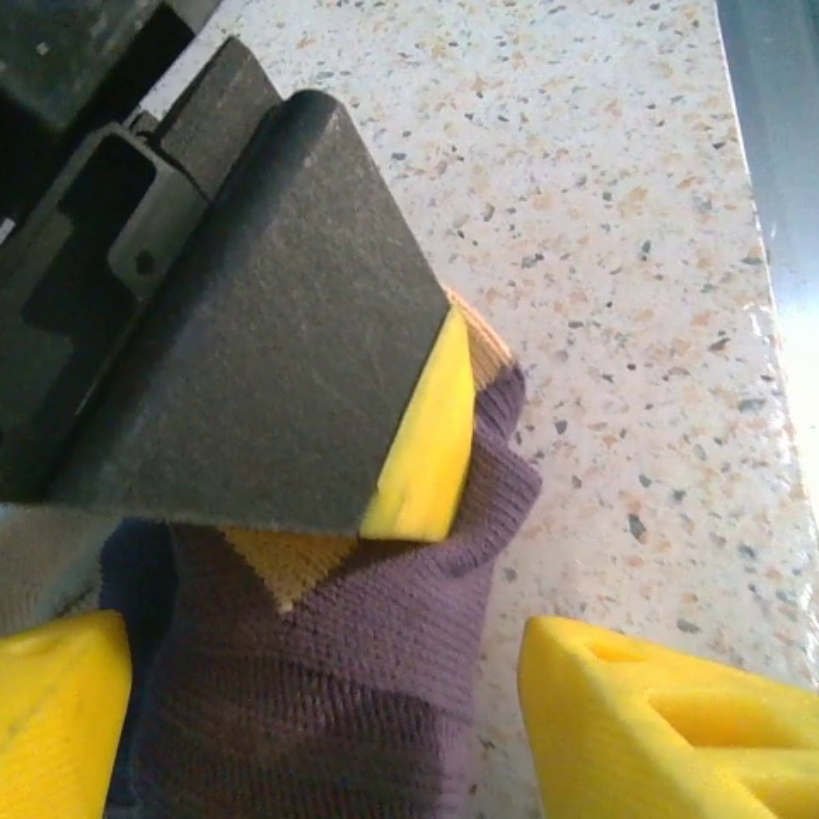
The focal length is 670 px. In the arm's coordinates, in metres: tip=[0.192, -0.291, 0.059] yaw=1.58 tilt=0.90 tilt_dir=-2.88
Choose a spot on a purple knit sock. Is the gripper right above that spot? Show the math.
Purple knit sock: at (325, 708)
Spot straight below the gripper: (324, 653)
Error right in the picture ≈ -0.001 m
Error up in the picture ≈ -0.007 m
Picture right, in the arm's axes = (cos(yaw), sin(yaw)) = (cos(1.58), sin(1.58)) = (-0.009, 1.000)
Picture up, in the arm's axes = (-sin(yaw), cos(yaw)) = (-1.000, -0.009)
Move = error right * picture right + error up * picture up = -0.001 * (-0.009, 1.000) + (-0.007) * (-1.000, -0.009) = (0.007, -0.001) m
Target = tip + move = (0.192, -0.291) + (0.007, -0.001) = (0.199, -0.292) m
Distance to move = sqrt(0.007^2 + (-0.001)^2) = 0.007 m
Lined up (within 0.02 m)? 0.007 < 0.02, so yes
